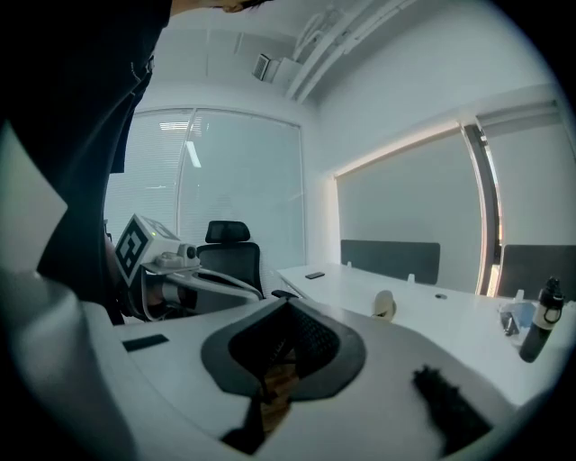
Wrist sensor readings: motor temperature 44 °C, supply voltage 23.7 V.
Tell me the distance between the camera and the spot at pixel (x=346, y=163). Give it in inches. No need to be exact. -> 46
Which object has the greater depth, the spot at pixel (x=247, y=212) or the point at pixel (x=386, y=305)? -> spot at pixel (x=247, y=212)
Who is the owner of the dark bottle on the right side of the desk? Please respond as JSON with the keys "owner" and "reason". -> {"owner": null, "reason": "The photo does not show who owns the bottle."}
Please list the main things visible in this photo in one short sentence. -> The view includes white desks, a black office chair, a dark bottle, a white device bearing a black-and-white marker, grey desk dividers, windows with blinds, and part of a person in dark clothing.
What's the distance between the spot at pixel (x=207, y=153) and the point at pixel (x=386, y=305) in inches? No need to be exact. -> 60
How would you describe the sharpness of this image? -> Somewhat soft and blurry.
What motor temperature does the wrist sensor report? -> 44 °C.
